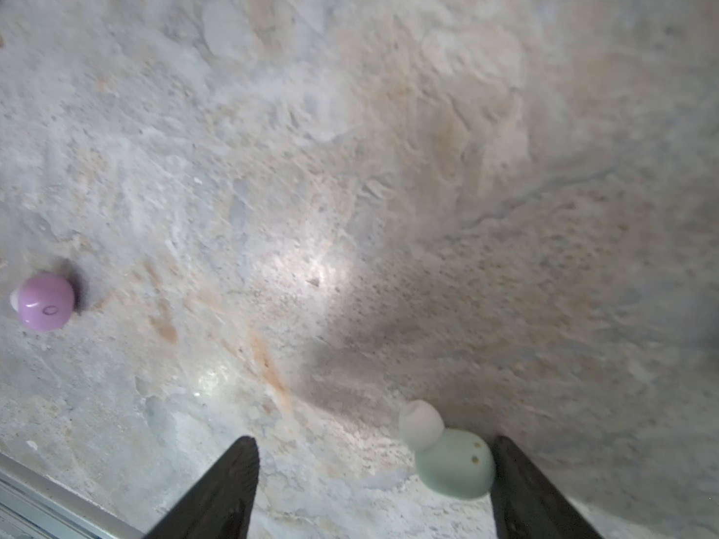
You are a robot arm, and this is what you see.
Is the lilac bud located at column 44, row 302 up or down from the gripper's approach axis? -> Up.
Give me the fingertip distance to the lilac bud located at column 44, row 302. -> ~0.124 m.
